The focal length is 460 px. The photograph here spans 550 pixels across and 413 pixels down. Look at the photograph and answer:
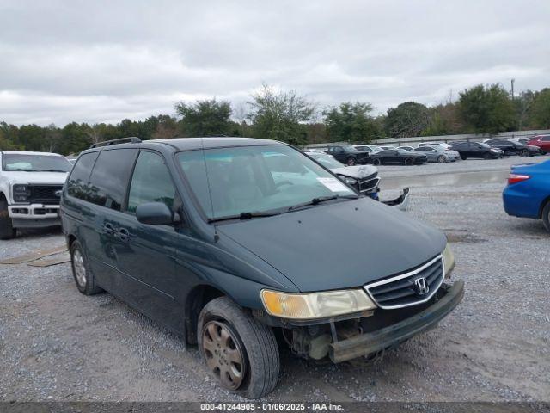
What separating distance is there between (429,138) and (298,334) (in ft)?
209

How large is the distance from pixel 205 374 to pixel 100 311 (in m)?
2.00

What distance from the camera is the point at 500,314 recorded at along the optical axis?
4270mm

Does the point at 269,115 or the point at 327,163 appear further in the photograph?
the point at 269,115

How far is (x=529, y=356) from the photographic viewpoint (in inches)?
137

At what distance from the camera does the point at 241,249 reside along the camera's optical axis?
295cm

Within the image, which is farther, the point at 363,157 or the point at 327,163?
the point at 363,157

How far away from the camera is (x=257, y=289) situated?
2773 mm

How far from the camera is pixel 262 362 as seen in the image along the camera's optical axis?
2877mm

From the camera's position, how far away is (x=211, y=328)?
125 inches

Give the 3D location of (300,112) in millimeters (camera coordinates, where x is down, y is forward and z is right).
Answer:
(-11724, 56719, 3158)

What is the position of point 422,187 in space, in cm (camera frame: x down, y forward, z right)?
(-71, 1681, 544)

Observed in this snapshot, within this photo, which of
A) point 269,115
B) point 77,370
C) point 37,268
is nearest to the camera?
point 77,370

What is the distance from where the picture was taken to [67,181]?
5.79 metres

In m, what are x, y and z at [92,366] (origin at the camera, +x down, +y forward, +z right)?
(1.29, 3.68, -1.48)

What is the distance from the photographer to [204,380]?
11.0 ft

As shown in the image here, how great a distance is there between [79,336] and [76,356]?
1.39ft

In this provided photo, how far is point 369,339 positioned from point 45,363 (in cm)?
273

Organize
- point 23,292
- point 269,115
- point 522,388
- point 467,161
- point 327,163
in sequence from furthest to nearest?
point 269,115, point 467,161, point 327,163, point 23,292, point 522,388

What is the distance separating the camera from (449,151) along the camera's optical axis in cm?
3572

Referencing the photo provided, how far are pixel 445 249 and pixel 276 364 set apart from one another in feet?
5.15

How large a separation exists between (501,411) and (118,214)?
3.36m

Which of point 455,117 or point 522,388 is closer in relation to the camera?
point 522,388
